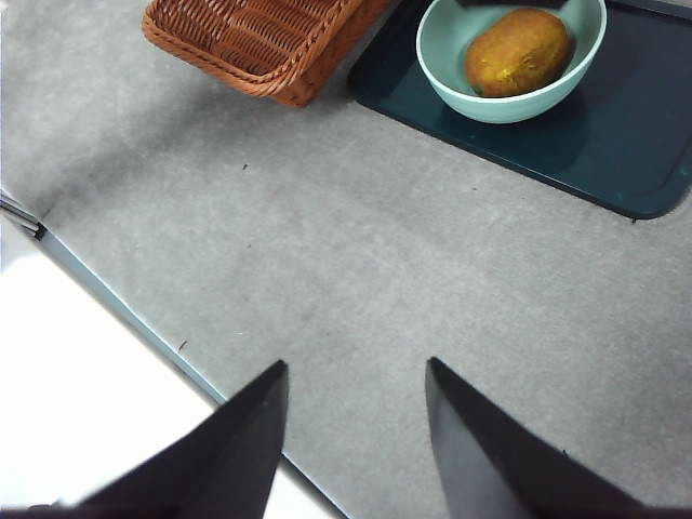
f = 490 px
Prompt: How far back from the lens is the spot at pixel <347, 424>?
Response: 0.318 metres.

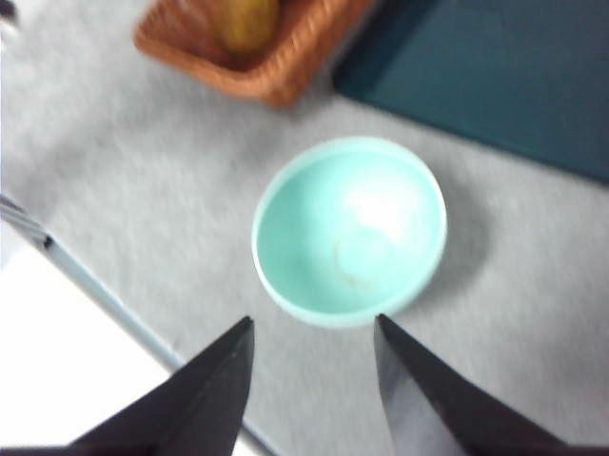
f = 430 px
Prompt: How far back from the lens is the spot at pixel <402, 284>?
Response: 0.280 metres.

